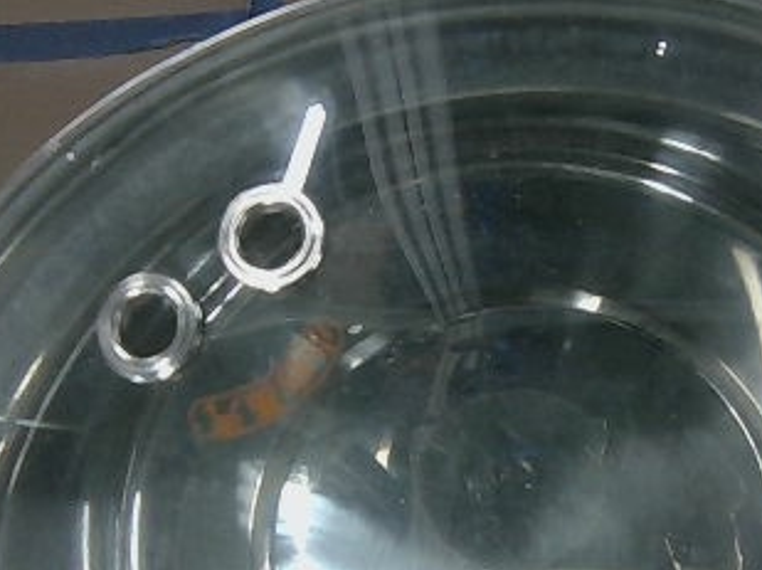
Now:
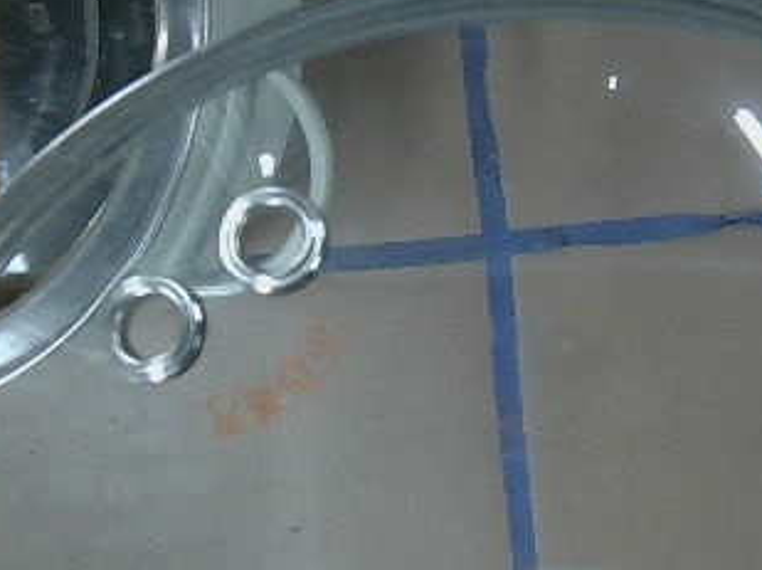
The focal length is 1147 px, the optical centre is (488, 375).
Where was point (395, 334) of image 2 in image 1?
out of view
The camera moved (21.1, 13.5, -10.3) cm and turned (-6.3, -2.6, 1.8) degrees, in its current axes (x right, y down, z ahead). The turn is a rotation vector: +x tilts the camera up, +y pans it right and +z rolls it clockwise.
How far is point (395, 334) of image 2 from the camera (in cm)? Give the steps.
In image 1: out of view, so can't triangulate
Estimated depth ≈ 45.2 cm
